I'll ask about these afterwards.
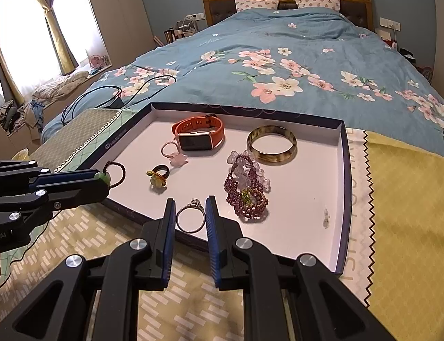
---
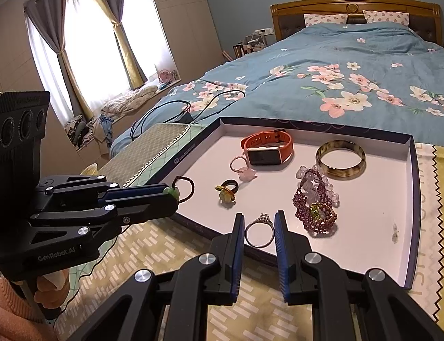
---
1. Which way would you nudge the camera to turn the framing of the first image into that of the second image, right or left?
Left.
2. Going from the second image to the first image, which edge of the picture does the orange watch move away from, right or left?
Right.
